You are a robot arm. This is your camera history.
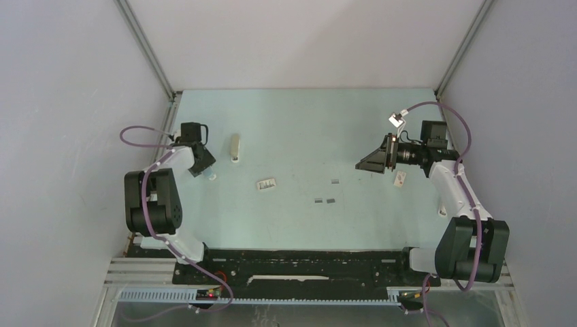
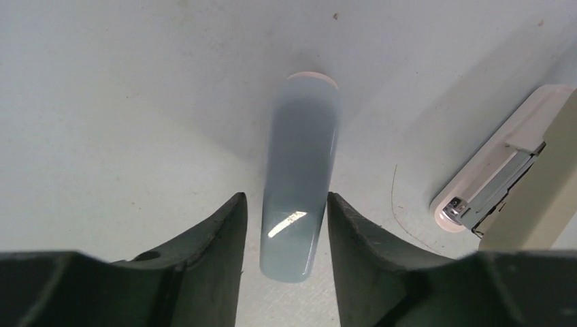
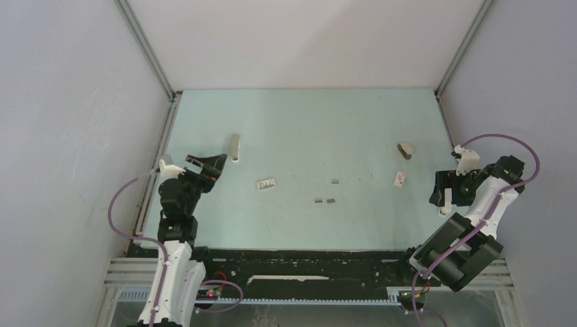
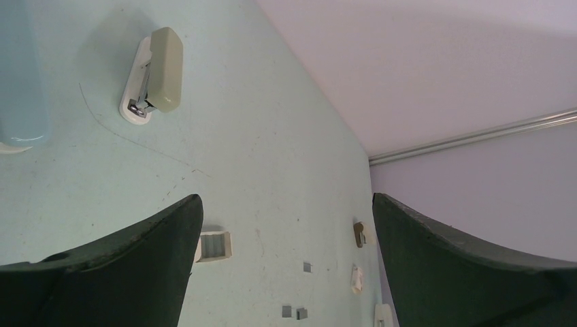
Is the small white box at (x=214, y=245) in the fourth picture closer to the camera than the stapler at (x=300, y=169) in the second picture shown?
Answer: No.
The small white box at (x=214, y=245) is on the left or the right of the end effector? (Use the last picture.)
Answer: Left.
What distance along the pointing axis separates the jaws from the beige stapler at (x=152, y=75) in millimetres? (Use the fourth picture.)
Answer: Roughly 157 mm.
